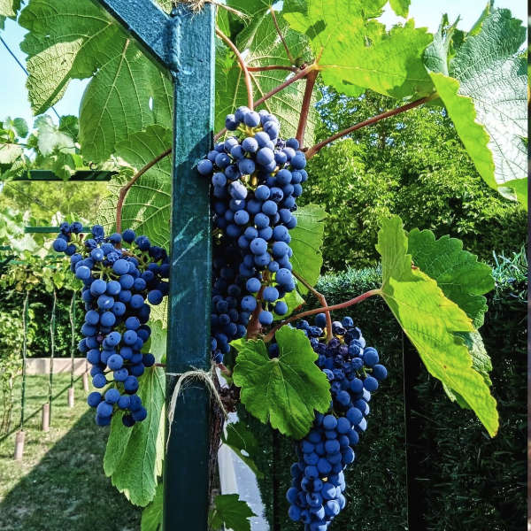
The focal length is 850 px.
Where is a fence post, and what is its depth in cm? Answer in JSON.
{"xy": [191, 273], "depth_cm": 72.6}
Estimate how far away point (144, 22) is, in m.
0.719
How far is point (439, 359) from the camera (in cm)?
74.9
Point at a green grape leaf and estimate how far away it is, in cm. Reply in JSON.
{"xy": [431, 322], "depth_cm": 74.5}
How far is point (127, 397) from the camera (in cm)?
75.5
